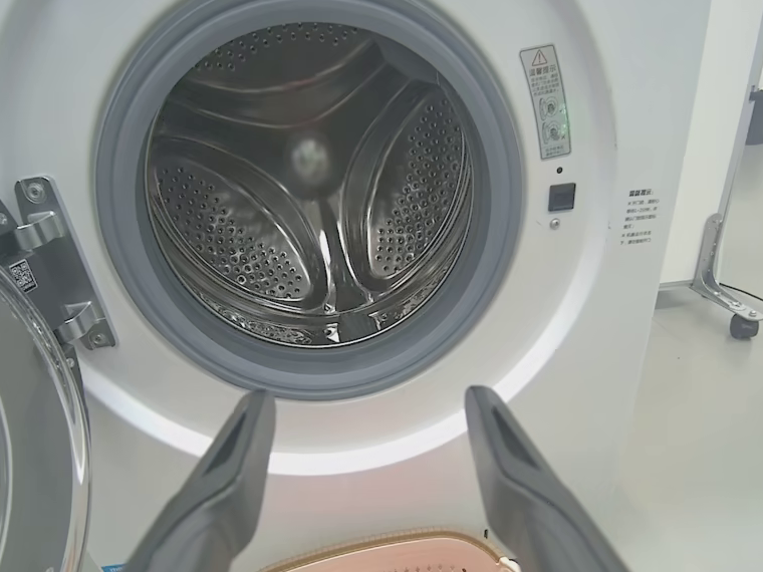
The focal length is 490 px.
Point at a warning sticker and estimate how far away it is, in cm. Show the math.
Position in the image: (538, 57)
Edge pixels: (536, 47), (559, 156)
Apparent size = √((559 − 536)² + (156 − 47)²) = 111 px
Real size ≈ 8.1 cm
Distance from the camera = focal length × real size / apparent size = 490 × 8.1 / 111 = 35.8 cm
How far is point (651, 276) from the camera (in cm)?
43.2
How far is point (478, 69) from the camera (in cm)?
35.8
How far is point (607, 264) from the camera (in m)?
0.422
